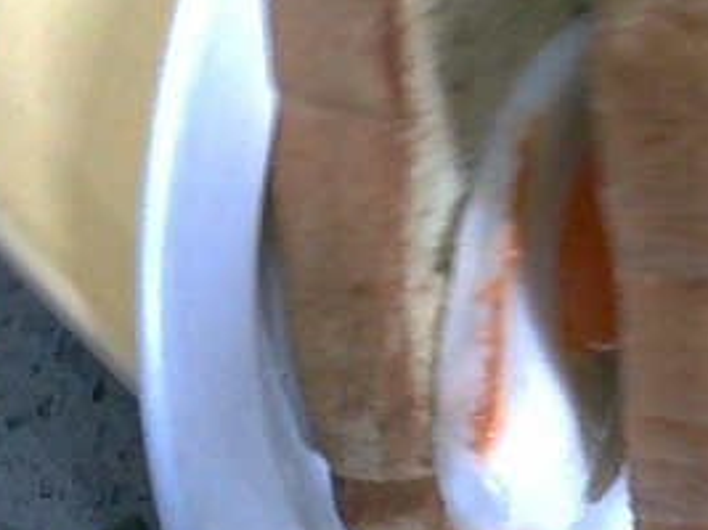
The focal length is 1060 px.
Question: How far is the surface at [624, 78] from me, looking through this camera?
Answer: approx. 12.1 cm

Question: Say the depth of the surface at [46, 290].
Answer: approx. 13.2 cm

Question: Distance of the surface at [75, 128] from the lens?
Answer: approx. 14.4 cm

Question: Along the viewing direction, how far away is the surface at [322, 329]?
Answer: approx. 14.4 cm

Question: Which of the surface at [229, 197] and the surface at [298, 457] is at the greater distance from the camera?
Answer: the surface at [298, 457]

Question: Report the depth value at the surface at [54, 271].
Answer: approx. 13.3 cm

Question: Let me check the distance from the surface at [322, 329] to the surface at [624, 78].
Answer: approx. 5.1 cm

Question: Distance from the surface at [46, 290] to the surface at [75, 128]?
Answer: approx. 2.4 cm

